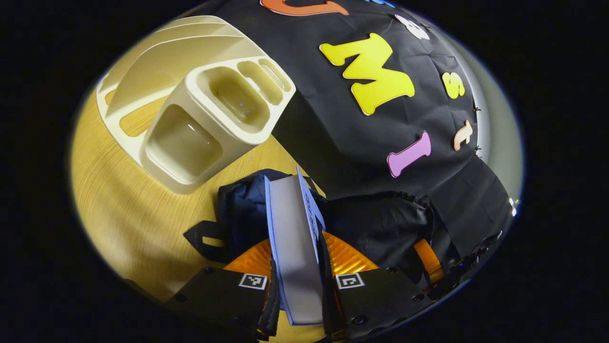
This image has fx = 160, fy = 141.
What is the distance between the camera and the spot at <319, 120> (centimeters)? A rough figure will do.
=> 47 cm
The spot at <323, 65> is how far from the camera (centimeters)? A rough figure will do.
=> 34 cm
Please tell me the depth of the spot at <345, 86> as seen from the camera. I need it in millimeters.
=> 395 mm
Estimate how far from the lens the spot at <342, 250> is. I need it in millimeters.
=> 101 mm
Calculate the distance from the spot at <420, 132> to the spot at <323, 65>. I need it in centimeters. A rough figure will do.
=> 51 cm
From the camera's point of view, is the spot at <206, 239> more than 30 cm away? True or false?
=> false
